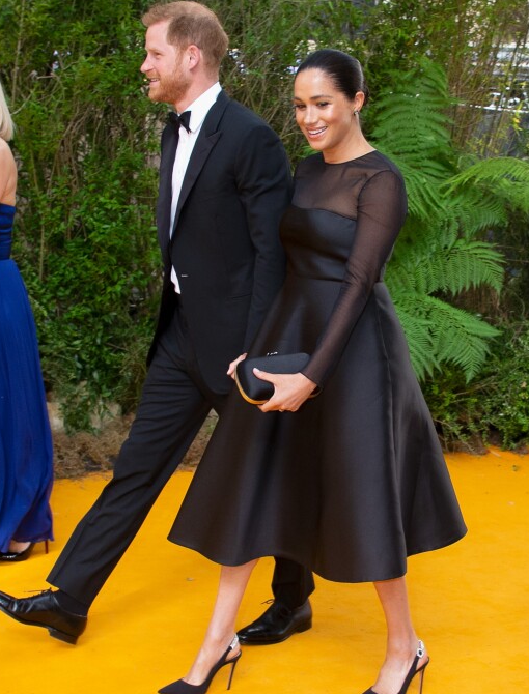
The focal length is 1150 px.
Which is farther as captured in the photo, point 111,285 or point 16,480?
point 111,285

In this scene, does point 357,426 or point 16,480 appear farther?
point 16,480

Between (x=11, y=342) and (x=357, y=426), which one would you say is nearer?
(x=357, y=426)

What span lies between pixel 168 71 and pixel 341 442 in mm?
1351

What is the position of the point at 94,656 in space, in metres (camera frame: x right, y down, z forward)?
(-0.58, 1.06, 3.91)

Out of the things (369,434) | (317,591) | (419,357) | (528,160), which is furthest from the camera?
(528,160)

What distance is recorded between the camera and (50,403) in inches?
257

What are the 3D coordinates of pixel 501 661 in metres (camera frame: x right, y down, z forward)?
(0.82, 1.09, 3.95)

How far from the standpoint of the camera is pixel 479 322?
662cm

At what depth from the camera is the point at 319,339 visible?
10.8 ft

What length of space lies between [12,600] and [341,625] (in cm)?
120

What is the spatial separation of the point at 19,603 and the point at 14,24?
3527 mm

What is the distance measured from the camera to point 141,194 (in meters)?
6.68

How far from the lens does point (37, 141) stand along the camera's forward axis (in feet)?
20.6

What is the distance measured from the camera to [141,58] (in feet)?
21.2

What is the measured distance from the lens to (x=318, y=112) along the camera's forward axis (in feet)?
11.1

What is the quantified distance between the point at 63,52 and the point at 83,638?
11.9ft

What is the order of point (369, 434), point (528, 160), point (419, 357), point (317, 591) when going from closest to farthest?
point (369, 434), point (317, 591), point (419, 357), point (528, 160)

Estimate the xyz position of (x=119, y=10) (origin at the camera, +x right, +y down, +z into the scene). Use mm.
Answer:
(-810, -1883, 6434)

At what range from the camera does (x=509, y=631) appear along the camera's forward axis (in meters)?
4.22

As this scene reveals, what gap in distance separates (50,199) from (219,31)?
2.86m

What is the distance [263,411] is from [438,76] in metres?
4.21

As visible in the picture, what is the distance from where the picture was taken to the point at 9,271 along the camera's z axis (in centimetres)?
478
